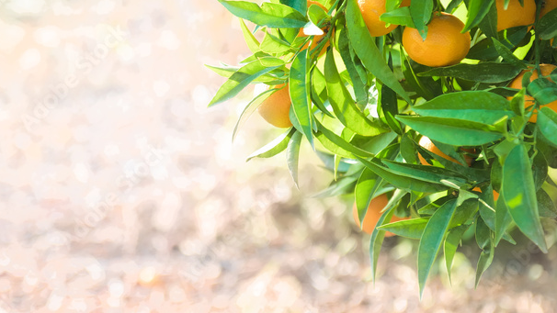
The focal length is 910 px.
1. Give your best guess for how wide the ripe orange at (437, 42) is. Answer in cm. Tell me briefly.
About 6.2 cm across.
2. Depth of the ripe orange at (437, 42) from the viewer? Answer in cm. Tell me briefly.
81.7 cm.
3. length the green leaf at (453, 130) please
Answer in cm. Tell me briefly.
Roughly 8.9 cm.
